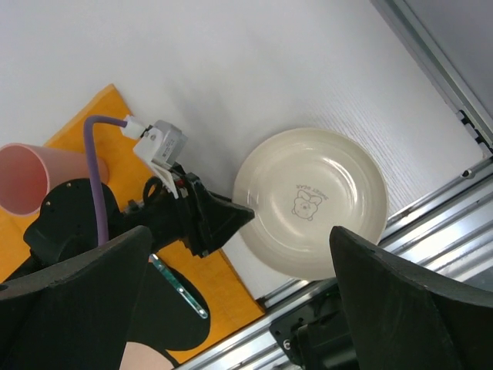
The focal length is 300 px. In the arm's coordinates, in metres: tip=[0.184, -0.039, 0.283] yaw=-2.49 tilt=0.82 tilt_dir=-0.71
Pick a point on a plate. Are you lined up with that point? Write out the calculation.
Plate: at (309, 181)
Where the gripper would land, going straight down: (284, 188)
Error right in the picture ≈ 0.033 m
Error up in the picture ≈ 0.011 m
Picture right, in the arm's axes = (cos(yaw), sin(yaw)) = (cos(-2.49), sin(-2.49)) = (-0.795, -0.606)
Picture up, in the arm's axes = (-sin(yaw), cos(yaw)) = (0.606, -0.795)
Move = error right × picture right + error up × picture up = 0.033 × (-0.795, -0.606) + 0.011 × (0.606, -0.795) = (-0.020, -0.029) m
Target = tip + move = (0.184, -0.039) + (-0.020, -0.029) = (0.164, -0.068) m
Length of the move = √((-0.020)² + (-0.029)²) = 0.035 m
Lined up (within 0.02 m)? 0.035 ≥ 0.02, so no
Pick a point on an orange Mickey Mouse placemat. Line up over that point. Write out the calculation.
Orange Mickey Mouse placemat: at (233, 308)
Where the gripper would land, going straight down: (284, 188)
Error right in the picture ≈ -0.071 m
Error up in the picture ≈ -0.181 m
Picture right, in the arm's axes = (cos(yaw), sin(yaw)) = (cos(-2.49), sin(-2.49)) = (-0.795, -0.606)
Picture up, in the arm's axes = (-sin(yaw), cos(yaw)) = (0.606, -0.795)
Move = error right × picture right + error up × picture up = -0.071 × (-0.795, -0.606) + (-0.181) × (0.606, -0.795) = (-0.053, 0.187) m
Target = tip + move = (0.184, -0.039) + (-0.053, 0.187) = (0.131, 0.148) m
Length of the move = √((-0.053)² + 0.187²) = 0.194 m
Lined up already (within 0.02 m)? 0.194 ≥ 0.02, so no
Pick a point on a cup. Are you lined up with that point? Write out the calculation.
Cup: at (31, 169)
Where the gripper would land, going straight down: (284, 188)
Error right in the picture ≈ -0.326 m
Error up in the picture ≈ 0.024 m
Picture right, in the arm's axes = (cos(yaw), sin(yaw)) = (cos(-2.49), sin(-2.49)) = (-0.795, -0.606)
Picture up, in the arm's axes = (-sin(yaw), cos(yaw)) = (0.606, -0.795)
Move = error right × picture right + error up × picture up = -0.326 × (-0.795, -0.606) + 0.024 × (0.606, -0.795) = (0.274, 0.178) m
Target = tip + move = (0.184, -0.039) + (0.274, 0.178) = (0.458, 0.139) m
Length of the move = √(0.274² + 0.178²) = 0.327 m
Lined up (within 0.02 m)? 0.327 ≥ 0.02, so no
